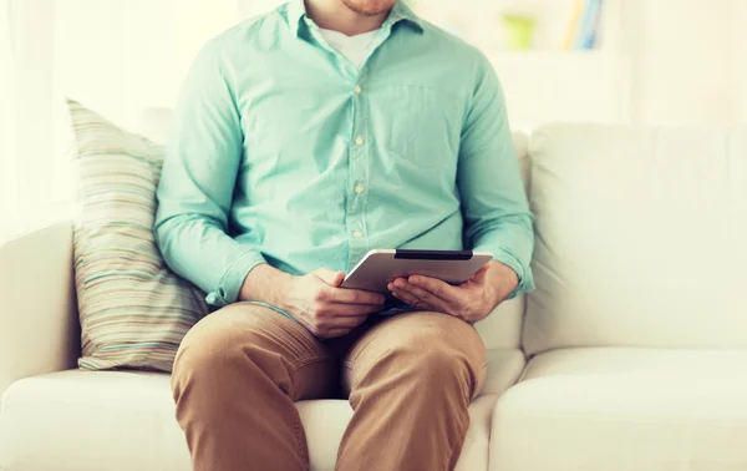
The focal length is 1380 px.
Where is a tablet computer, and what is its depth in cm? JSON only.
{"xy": [412, 266], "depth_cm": 202.8}
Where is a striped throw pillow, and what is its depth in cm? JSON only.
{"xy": [122, 252], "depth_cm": 225.4}
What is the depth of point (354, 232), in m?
2.286
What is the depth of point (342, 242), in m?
2.276
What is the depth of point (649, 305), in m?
2.464
